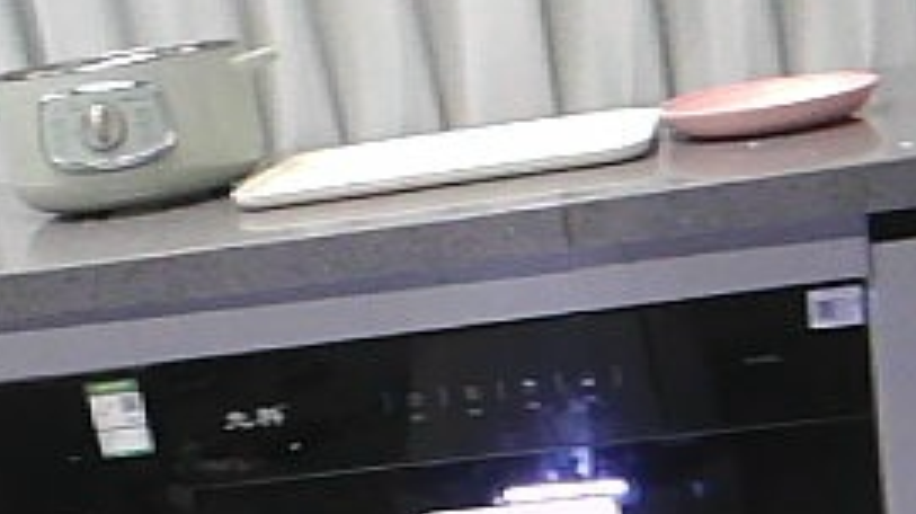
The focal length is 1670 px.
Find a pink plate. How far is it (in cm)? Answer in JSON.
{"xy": [789, 96], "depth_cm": 155.8}
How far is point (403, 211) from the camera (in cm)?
136.0
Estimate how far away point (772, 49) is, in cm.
183.5
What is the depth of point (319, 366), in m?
1.355
